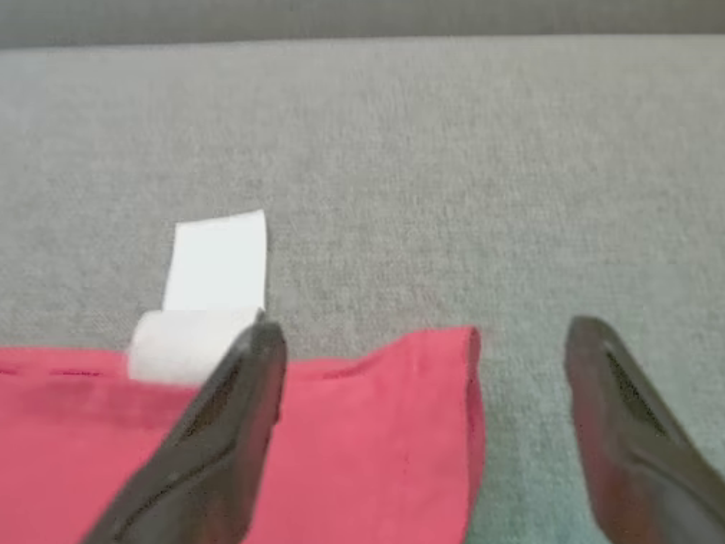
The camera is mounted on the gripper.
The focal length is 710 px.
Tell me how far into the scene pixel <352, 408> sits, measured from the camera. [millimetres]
149 mm
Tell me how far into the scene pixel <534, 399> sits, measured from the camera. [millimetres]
159 mm
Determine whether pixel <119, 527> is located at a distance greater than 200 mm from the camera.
No
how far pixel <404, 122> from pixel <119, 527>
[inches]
7.1 in
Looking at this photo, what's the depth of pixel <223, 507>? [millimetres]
83 mm
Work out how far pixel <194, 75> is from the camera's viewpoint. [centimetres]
26.9 cm
